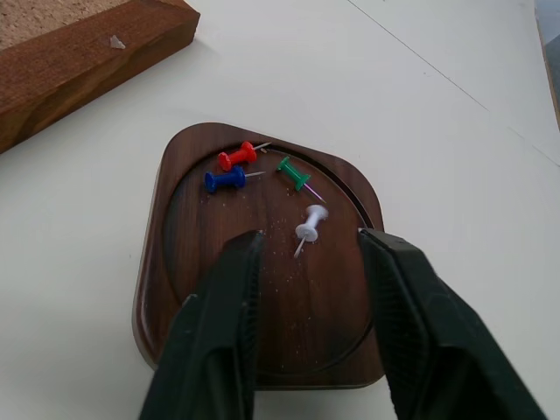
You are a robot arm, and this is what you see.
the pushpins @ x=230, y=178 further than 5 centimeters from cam Yes
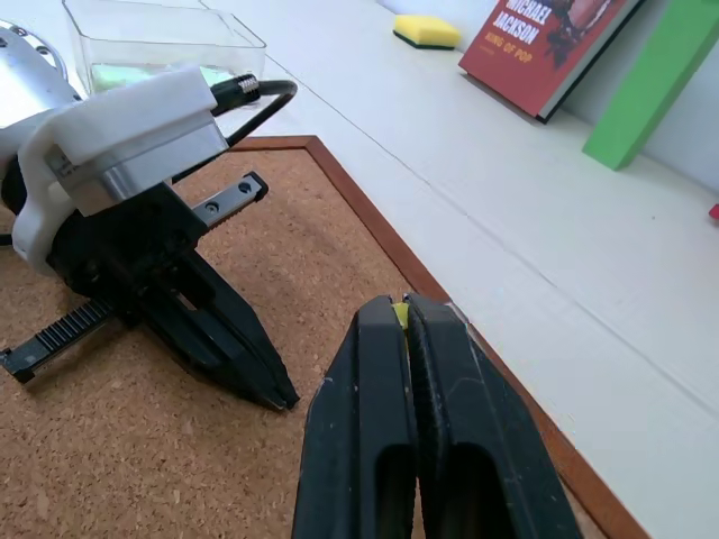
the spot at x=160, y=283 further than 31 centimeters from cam No
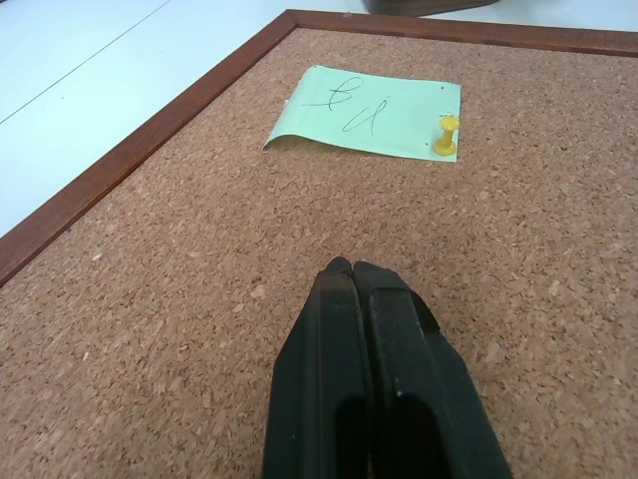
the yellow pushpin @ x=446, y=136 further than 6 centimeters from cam Yes
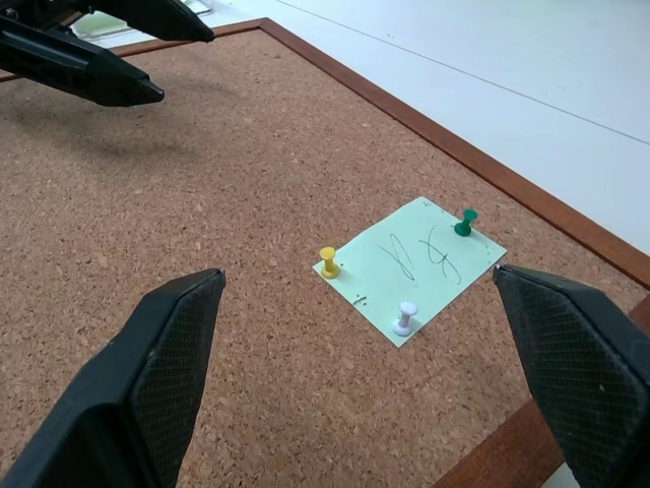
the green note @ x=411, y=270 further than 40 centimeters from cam No
